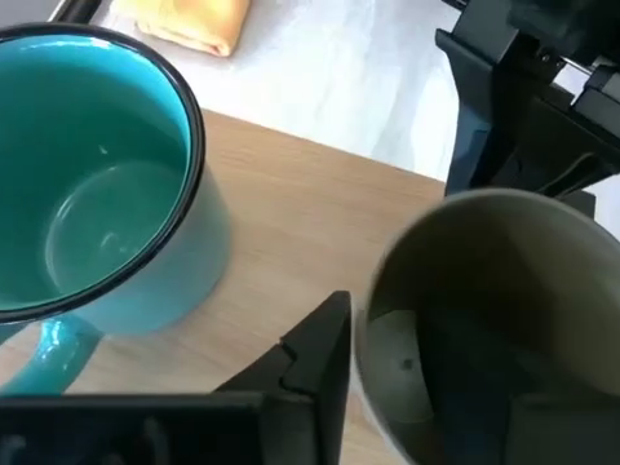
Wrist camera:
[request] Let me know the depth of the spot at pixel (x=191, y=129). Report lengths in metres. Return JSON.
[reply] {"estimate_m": 0.159}
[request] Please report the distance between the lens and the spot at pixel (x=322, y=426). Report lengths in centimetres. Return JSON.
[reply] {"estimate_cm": 6.5}
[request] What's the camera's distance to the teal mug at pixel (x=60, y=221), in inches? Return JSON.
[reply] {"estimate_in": 9.0}
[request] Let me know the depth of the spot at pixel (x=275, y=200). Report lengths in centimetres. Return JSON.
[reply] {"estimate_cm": 26.0}
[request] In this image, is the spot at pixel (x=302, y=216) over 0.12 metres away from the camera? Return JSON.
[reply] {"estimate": true}
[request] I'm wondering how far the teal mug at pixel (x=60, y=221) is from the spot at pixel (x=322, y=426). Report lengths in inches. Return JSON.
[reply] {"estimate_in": 8.4}
